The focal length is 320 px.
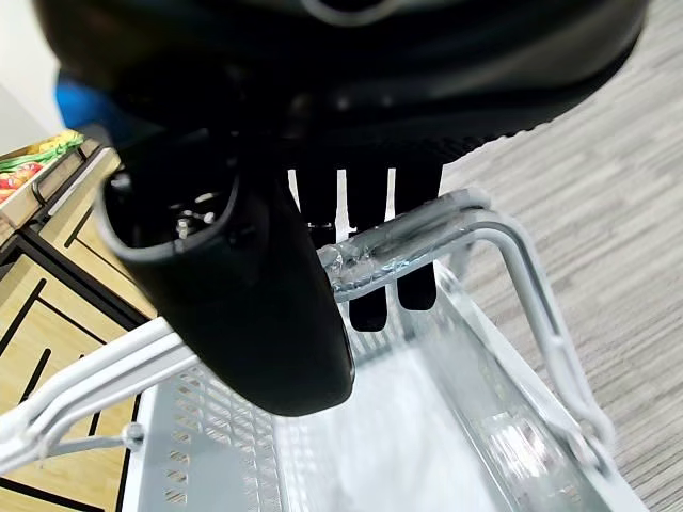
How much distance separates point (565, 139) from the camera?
1131 mm

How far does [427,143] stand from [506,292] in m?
0.865

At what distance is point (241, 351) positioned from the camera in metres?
0.071

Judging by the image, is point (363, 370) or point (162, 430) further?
point (363, 370)

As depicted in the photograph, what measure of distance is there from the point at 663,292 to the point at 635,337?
5.04 inches

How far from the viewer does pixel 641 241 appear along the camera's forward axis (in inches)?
29.69

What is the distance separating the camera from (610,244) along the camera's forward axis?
783 millimetres

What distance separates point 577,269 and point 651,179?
36.3 cm

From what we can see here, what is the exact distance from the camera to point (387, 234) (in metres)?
0.100

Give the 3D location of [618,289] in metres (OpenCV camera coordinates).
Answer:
(0.611, 0.051, 0.703)

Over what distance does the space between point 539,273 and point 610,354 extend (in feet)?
2.314

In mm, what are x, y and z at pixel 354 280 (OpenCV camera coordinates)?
(5, 4, 100)

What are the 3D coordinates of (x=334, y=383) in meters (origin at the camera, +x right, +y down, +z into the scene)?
(-0.002, 0.033, 0.090)

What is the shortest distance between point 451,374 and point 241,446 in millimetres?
209

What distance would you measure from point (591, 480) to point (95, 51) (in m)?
0.225

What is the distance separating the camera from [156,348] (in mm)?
122

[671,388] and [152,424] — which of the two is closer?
[152,424]

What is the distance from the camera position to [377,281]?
0.332 feet

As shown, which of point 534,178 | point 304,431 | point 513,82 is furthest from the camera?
point 534,178

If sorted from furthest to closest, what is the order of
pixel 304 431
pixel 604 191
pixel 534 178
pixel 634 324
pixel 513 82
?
pixel 534 178 > pixel 604 191 > pixel 634 324 > pixel 304 431 > pixel 513 82

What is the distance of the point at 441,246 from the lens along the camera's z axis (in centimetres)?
10.1

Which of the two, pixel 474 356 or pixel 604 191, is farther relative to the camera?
pixel 604 191

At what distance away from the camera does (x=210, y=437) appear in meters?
0.260
